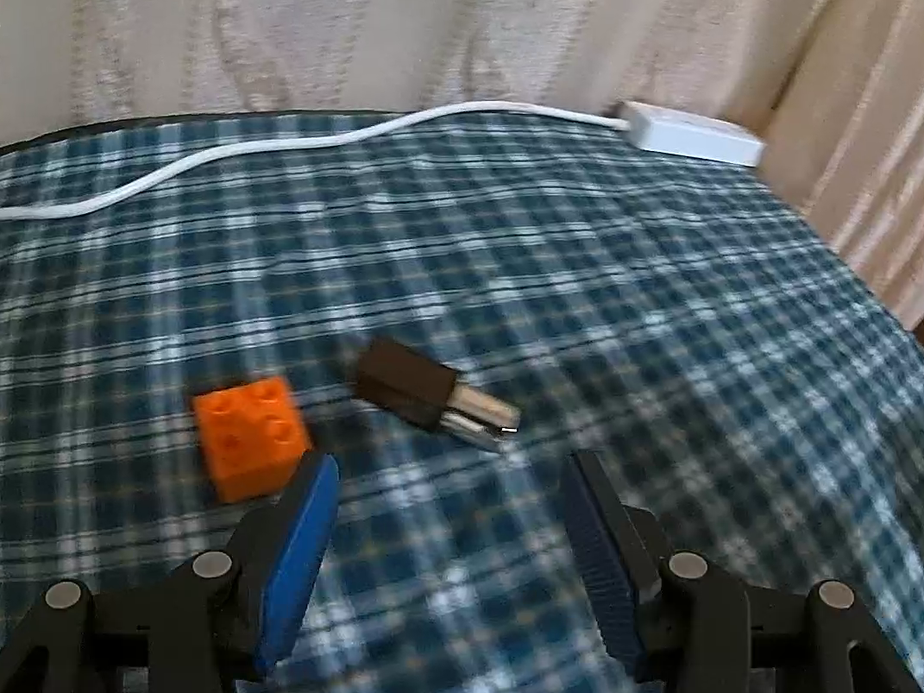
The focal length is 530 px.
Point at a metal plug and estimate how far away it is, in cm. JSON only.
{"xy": [431, 403], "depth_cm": 17.7}
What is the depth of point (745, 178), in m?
0.439
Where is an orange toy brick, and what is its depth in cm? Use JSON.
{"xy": [251, 438], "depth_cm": 15.0}
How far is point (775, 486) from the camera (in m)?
0.197
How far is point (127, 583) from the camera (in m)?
0.125
